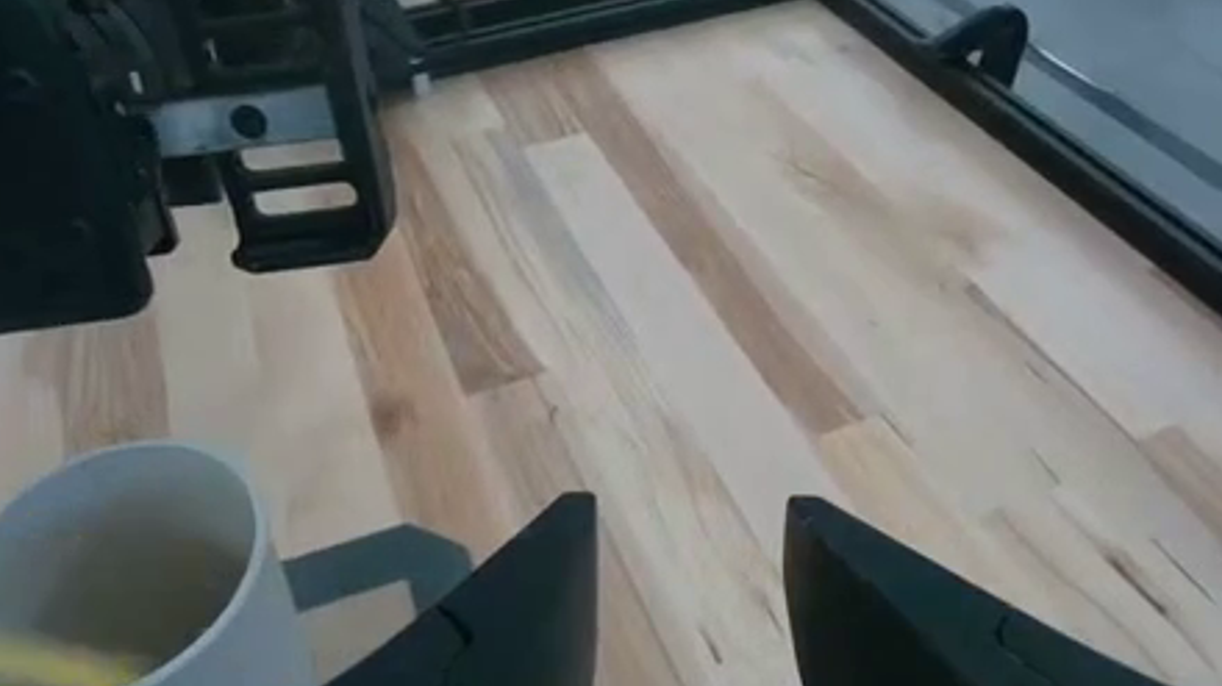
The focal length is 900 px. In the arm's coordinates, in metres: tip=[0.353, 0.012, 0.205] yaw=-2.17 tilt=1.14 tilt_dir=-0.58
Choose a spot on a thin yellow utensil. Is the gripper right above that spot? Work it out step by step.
Thin yellow utensil: at (23, 659)
Spot straight below the gripper: below the picture
Offset right in the picture ≈ -0.155 m
Offset up in the picture ≈ 0.038 m
Picture right, in the arm's axes = (cos(yaw), sin(yaw)) = (cos(-2.17), sin(-2.17)) = (-0.564, -0.826)
Picture up, in the arm's axes = (-sin(yaw), cos(yaw)) = (0.826, -0.564)
Move = offset right * picture right + offset up * picture up = -0.155 * (-0.564, -0.826) + 0.038 * (0.826, -0.564) = (0.119, 0.107) m
Target = tip + move = (0.353, 0.012) + (0.119, 0.107) = (0.472, 0.119) m
Length of the move = sqrt(0.119^2 + 0.107^2) = 0.160 m
Lined up (within 0.02 m)? 0.160 >= 0.02, so no
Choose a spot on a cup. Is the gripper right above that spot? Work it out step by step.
Cup: at (120, 565)
Spot straight below the gripper: below the picture
Offset right in the picture ≈ -0.166 m
Offset up in the picture ≈ 0.089 m
Picture right, in the arm's axes = (cos(yaw), sin(yaw)) = (cos(-2.17), sin(-2.17)) = (-0.564, -0.826)
Picture up, in the arm's axes = (-sin(yaw), cos(yaw)) = (0.826, -0.564)
Move = offset right * picture right + offset up * picture up = -0.166 * (-0.564, -0.826) + 0.089 * (0.826, -0.564) = (0.167, 0.087) m
Target = tip + move = (0.353, 0.012) + (0.167, 0.087) = (0.520, 0.099) m
Length of the move = sqrt(0.167^2 + 0.087^2) = 0.188 m
Lined up (within 0.02 m)? 0.188 >= 0.02, so no
